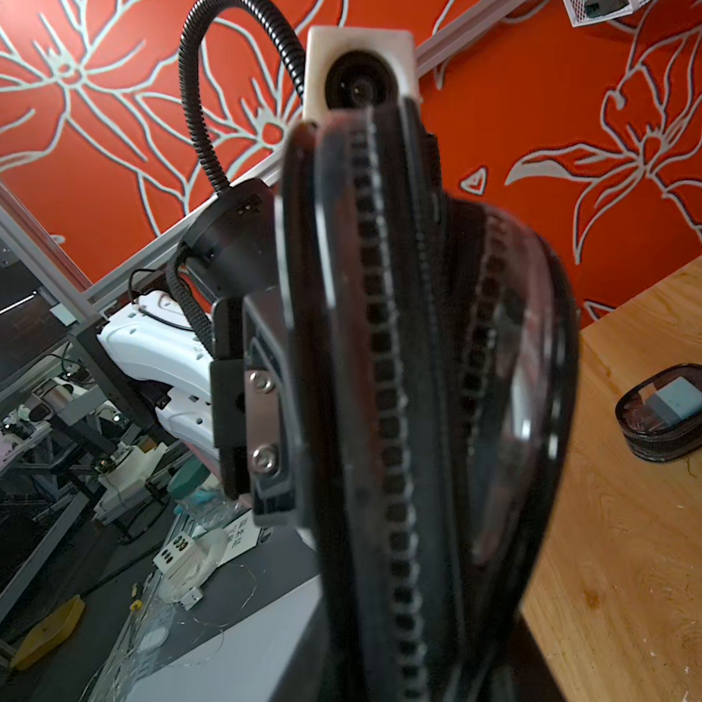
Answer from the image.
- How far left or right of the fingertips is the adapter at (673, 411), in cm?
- To be in line with the adapter at (673, 411), the fingertips should slide 24.5 centimeters right.
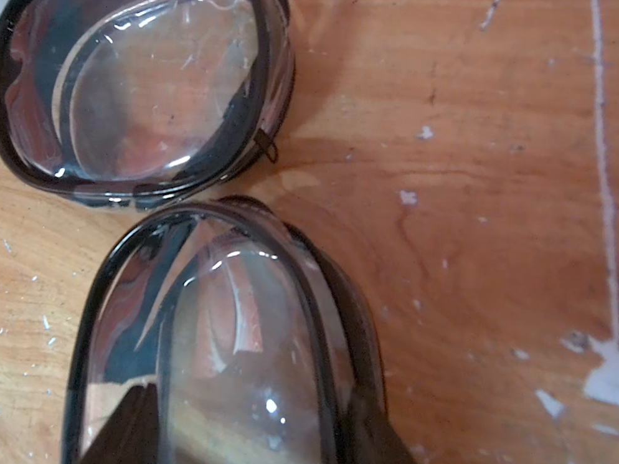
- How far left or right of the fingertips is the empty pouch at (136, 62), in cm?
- To be in line with the empty pouch at (136, 62), the fingertips should slide 4.5 centimeters left.
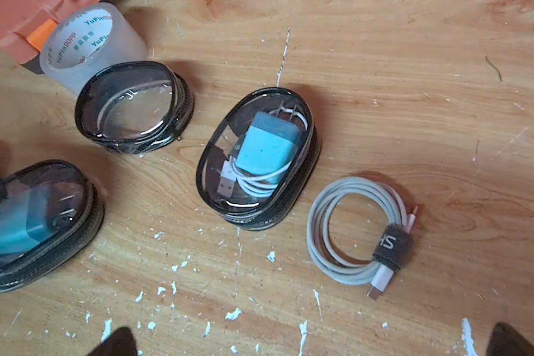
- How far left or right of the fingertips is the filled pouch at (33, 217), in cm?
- To be in line with the filled pouch at (33, 217), the fingertips should slide 22.8 centimeters left.
